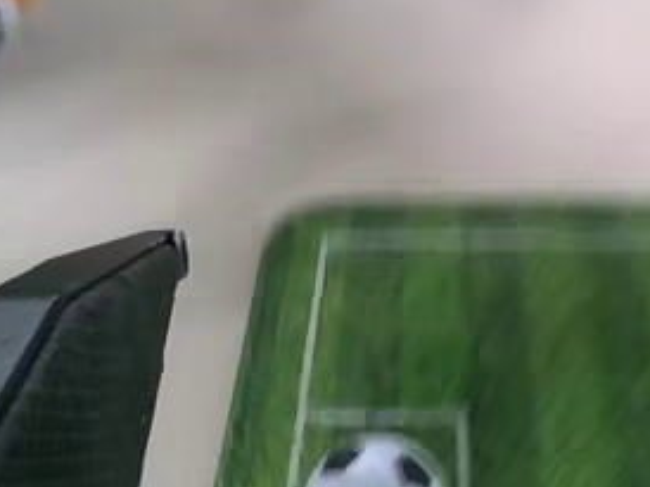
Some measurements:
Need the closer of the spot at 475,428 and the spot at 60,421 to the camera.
The spot at 60,421.
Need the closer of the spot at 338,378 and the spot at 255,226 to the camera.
The spot at 338,378.
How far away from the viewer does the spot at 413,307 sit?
0.210 m.
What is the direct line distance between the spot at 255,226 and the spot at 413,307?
0.048 m.
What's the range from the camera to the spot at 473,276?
0.215 m.
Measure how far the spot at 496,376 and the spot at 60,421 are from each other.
0.130 m.
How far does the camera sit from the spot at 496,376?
0.192 m.
